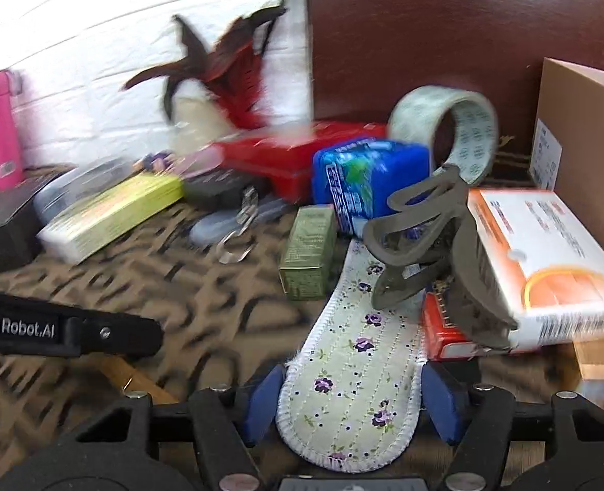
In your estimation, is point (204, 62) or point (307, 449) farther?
point (204, 62)

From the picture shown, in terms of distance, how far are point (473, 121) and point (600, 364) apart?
0.246m

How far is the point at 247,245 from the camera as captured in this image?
0.840 ft

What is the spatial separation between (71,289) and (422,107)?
0.943 feet

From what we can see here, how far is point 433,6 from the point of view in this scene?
0.943 feet

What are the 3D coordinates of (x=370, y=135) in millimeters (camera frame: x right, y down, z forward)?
(52, -88, 296)

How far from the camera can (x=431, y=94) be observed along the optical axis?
0.276m

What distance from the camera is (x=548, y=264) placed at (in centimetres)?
14.4

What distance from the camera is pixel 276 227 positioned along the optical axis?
27.3 cm

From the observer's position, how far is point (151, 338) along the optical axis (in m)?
0.171

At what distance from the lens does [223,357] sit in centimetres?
17.7

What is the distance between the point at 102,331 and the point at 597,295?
8.23 inches

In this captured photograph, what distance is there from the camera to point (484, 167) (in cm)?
30.8

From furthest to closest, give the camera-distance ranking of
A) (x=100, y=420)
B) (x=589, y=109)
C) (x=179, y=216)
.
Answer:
(x=179, y=216), (x=589, y=109), (x=100, y=420)

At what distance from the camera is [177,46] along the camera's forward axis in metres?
0.391

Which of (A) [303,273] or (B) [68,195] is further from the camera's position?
(B) [68,195]

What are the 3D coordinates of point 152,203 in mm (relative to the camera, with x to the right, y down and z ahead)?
(-126, -37, 306)

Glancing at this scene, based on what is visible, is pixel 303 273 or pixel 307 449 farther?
pixel 303 273

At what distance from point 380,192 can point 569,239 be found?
0.355ft

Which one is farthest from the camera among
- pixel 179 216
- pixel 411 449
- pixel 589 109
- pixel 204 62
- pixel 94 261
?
pixel 204 62

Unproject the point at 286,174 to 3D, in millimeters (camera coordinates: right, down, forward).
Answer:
(-12, -51, 274)

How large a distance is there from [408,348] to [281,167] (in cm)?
17.4

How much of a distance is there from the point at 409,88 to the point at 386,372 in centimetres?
28.8
